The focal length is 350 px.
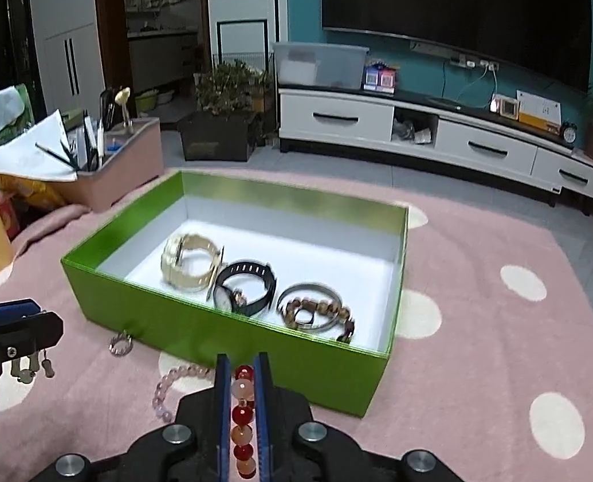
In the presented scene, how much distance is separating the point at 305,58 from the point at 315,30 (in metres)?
0.343

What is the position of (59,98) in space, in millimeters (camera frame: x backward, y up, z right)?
(-2364, 1305, -1973)

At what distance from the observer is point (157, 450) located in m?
0.061

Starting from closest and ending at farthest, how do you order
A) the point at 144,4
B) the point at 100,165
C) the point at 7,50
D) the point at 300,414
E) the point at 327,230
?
1. the point at 300,414
2. the point at 327,230
3. the point at 100,165
4. the point at 7,50
5. the point at 144,4

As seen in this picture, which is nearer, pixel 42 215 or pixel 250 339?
pixel 250 339

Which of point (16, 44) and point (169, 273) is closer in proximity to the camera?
point (169, 273)

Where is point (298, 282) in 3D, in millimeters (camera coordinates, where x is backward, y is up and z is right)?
(-360, -42, 2)

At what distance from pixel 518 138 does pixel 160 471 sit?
203.7 centimetres

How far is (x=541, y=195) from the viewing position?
66.97 inches

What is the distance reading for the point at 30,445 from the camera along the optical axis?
6.96 inches

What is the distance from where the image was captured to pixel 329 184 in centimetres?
55.0

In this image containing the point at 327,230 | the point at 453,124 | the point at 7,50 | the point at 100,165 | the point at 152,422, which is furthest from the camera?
the point at 7,50

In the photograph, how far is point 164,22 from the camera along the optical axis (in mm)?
3378

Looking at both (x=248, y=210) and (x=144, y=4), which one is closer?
(x=248, y=210)

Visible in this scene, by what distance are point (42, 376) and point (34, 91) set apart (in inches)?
155.38

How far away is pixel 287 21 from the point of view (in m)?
1.804

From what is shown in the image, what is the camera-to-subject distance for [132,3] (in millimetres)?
3090

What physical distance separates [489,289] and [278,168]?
4.889 ft

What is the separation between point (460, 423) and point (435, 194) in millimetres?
1550

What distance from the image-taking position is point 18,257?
0.366m

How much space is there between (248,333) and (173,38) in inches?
149.38

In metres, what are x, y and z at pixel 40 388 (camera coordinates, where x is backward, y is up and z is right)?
(-0.222, -0.123, -0.215)

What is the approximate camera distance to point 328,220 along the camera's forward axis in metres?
0.392
